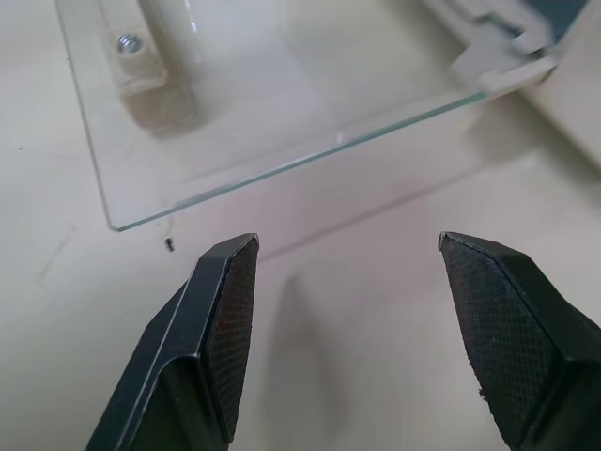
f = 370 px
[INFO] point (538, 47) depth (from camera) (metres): 0.13
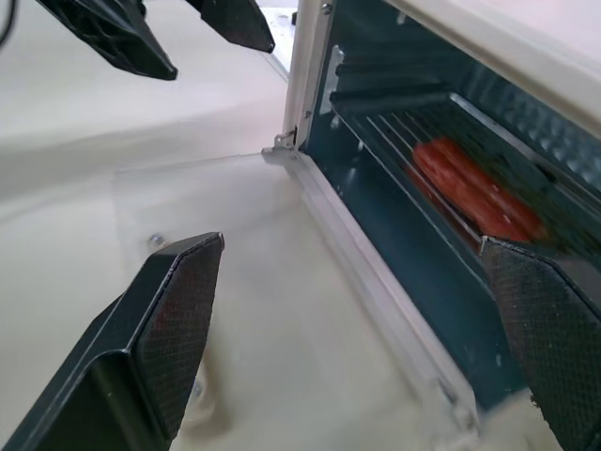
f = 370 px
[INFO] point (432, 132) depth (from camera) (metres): 0.31
